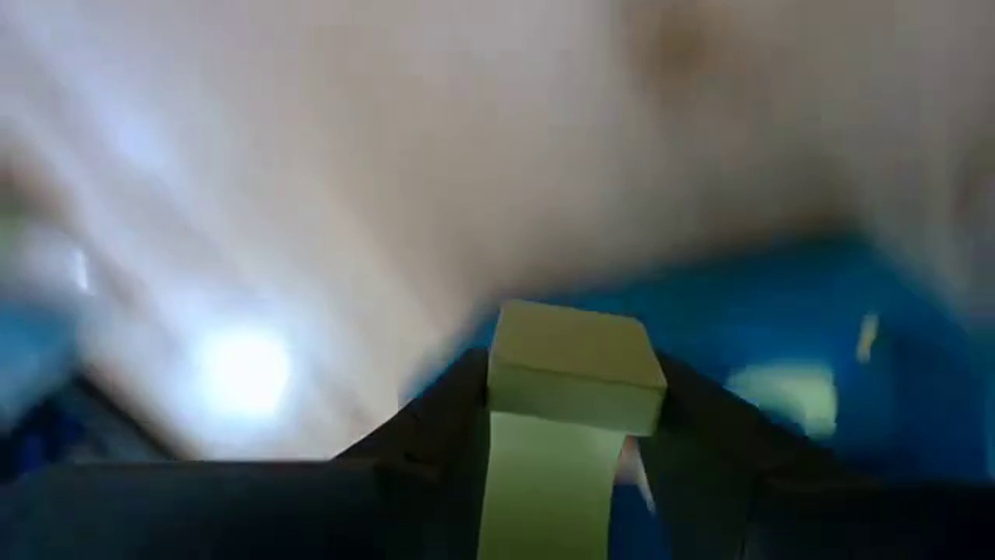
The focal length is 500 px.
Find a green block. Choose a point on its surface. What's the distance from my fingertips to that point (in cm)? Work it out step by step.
Where the fingertips would meet: pixel (548, 373), depth ≈ 11.0 cm
Green block: pixel (576, 372), depth ≈ 8.4 cm
Ahead = object depth - fingertip depth = 8.4 - 11.0 = -2.6 cm
Right of the fingertips ≈ 0.2 cm
Down from the fingertips ≈ -0.5 cm
Straight-line distance = √(ahead² + right² + down²) = √((-2.6)² + 0.2² + (-0.5)²) = 2.7 cm
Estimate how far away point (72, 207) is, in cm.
29.6
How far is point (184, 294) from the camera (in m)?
0.311
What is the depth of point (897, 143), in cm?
15.9
